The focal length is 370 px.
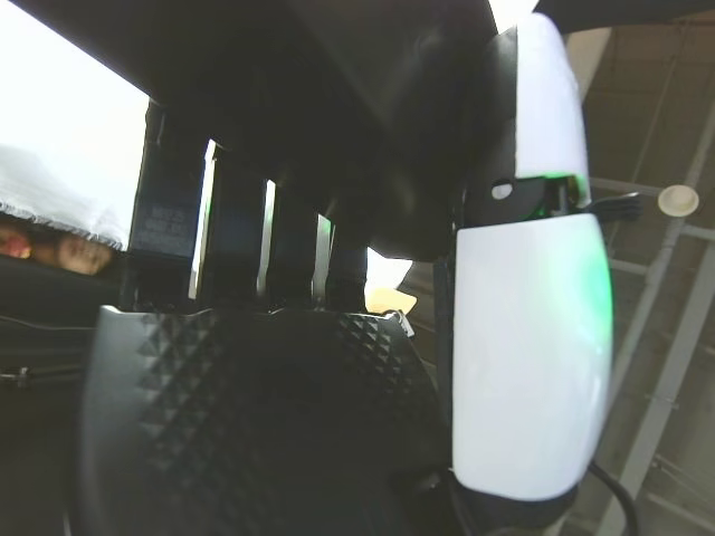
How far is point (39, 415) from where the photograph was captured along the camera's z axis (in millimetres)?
438

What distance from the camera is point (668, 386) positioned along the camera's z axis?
202.4 centimetres

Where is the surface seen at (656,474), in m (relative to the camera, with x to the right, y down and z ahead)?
(1.632, 1.020, 2.049)

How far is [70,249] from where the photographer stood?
1.046 feet

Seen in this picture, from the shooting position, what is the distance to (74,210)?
309 millimetres

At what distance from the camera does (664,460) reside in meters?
2.046

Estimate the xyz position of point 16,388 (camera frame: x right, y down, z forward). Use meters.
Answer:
(-0.416, 0.110, 0.422)

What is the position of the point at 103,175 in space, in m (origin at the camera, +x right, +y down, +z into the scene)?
(-0.230, -0.103, 0.315)

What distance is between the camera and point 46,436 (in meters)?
0.437

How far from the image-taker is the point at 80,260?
1.080 ft

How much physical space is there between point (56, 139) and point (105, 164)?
0.038 meters

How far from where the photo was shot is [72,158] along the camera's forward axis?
11.55 inches

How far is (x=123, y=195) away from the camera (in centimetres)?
33.3
